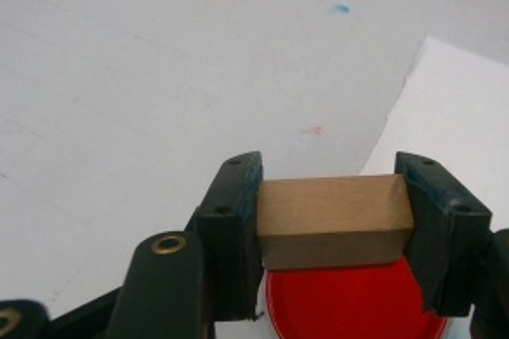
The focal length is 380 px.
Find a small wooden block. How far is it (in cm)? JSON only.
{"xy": [332, 219], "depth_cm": 8.3}
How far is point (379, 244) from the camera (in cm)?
8.6
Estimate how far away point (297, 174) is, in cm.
19.7
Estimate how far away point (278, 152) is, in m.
0.204
